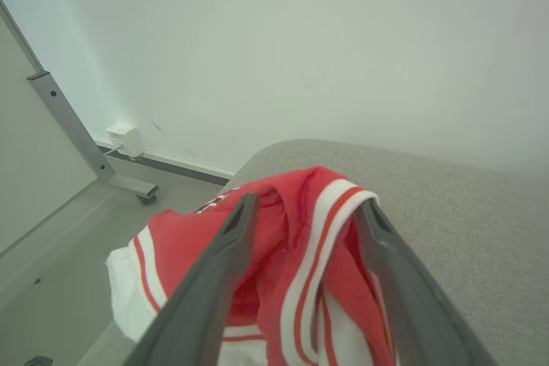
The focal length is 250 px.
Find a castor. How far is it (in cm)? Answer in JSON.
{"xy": [147, 200], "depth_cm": 67.7}
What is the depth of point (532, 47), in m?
0.318
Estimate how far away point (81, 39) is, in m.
0.567
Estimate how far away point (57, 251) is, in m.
0.585
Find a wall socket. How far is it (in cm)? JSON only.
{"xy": [122, 139], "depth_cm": 70.7}
